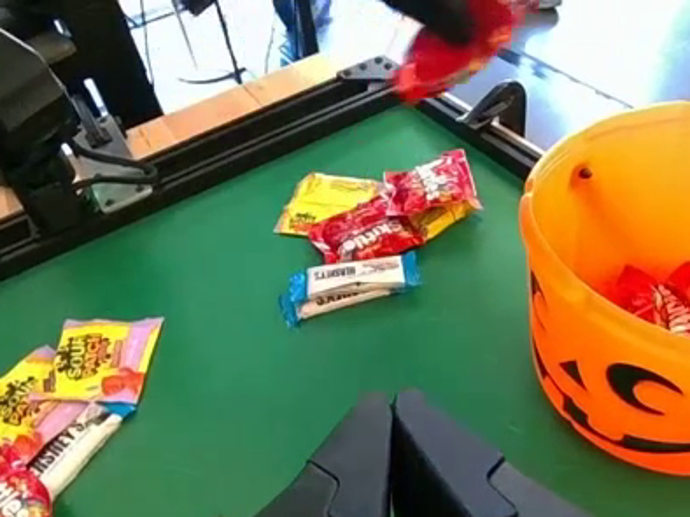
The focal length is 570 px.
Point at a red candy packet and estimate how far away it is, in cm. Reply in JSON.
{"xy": [366, 233], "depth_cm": 45.4}
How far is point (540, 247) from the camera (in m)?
0.248
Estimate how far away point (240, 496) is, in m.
0.337
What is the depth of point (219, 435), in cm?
36.8
